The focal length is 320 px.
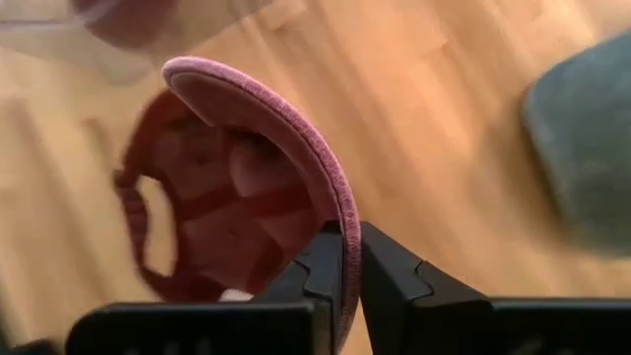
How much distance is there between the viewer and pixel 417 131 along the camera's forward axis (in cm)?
24.1

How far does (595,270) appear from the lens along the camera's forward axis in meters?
0.216

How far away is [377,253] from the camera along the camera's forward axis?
7.9 centimetres

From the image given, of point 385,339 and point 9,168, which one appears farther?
point 9,168

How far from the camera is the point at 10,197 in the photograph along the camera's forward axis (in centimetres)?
27.2

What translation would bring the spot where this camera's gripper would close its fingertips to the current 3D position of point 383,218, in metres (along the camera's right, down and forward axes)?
(0.035, 0.011, 0.127)

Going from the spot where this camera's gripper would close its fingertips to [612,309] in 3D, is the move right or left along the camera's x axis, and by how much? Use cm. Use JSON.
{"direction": "right", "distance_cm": 2.2}

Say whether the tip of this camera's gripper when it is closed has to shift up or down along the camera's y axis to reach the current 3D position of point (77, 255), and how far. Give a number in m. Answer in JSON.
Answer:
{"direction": "down", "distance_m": 0.045}

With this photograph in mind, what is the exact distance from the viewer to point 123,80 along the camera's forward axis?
0.283 metres

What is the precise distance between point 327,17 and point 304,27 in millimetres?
21

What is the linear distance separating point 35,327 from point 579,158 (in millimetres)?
418

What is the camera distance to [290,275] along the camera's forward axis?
2.64 inches

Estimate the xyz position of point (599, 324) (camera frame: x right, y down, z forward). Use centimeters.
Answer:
(3.1, 1.6, 3.5)

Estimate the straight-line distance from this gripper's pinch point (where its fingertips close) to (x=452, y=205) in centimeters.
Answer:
14.8

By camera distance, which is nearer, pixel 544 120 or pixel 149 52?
pixel 544 120

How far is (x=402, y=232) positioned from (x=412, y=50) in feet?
0.460

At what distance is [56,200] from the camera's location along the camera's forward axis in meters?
0.266

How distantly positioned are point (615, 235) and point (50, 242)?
1.358 ft

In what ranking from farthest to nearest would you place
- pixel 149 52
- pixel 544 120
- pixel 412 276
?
pixel 149 52, pixel 544 120, pixel 412 276

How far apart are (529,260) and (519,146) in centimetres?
8.1

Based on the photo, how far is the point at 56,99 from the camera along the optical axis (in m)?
0.289

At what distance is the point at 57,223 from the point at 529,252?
36.9 centimetres

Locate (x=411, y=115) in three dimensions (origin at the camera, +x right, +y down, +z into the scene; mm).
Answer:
(68, -47, 242)

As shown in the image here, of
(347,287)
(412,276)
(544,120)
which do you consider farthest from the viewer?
(544,120)

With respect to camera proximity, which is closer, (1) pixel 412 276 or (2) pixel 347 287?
(1) pixel 412 276

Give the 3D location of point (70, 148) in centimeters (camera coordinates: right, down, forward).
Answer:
(-22.0, -2.6, 27.6)

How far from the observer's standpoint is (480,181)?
231 millimetres
